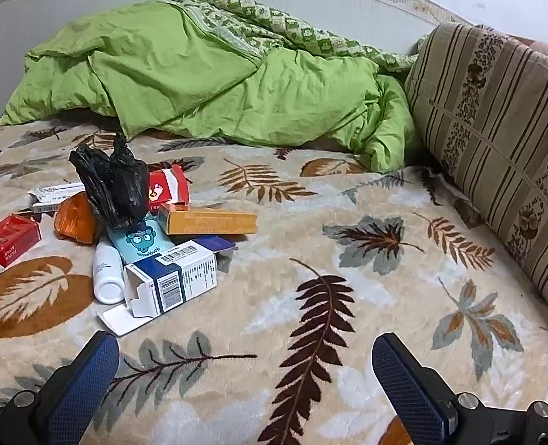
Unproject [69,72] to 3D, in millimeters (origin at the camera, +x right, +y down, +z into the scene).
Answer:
(-464, -366, 534)

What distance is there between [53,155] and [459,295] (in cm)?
70.1

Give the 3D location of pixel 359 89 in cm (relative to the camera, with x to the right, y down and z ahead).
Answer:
(21.3, -32.5, 68.3)

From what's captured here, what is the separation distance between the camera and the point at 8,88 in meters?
0.737

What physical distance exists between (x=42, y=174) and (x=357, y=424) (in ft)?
1.785

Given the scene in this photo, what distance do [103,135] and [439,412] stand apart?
26.73 inches

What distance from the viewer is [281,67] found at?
686mm

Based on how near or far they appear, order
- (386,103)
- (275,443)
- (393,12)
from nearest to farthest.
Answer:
(275,443) < (386,103) < (393,12)

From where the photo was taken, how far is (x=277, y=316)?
264 mm

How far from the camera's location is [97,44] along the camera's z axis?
0.517 meters

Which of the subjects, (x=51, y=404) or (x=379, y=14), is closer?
(x=51, y=404)

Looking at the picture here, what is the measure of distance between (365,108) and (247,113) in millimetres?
307

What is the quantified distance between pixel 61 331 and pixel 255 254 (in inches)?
8.49

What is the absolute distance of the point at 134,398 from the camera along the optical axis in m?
0.169

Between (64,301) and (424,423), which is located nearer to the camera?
(424,423)

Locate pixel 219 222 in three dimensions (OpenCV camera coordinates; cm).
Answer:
(-5.7, -0.1, 31.7)

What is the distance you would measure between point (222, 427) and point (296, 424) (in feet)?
0.170

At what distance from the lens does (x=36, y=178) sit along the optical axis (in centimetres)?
38.2

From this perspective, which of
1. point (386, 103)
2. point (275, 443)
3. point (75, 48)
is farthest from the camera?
point (386, 103)

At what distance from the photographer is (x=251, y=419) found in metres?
0.178

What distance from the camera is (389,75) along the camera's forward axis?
76.8 centimetres

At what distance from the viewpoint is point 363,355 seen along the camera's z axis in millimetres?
238

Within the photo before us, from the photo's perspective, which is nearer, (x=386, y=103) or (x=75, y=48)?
(x=75, y=48)
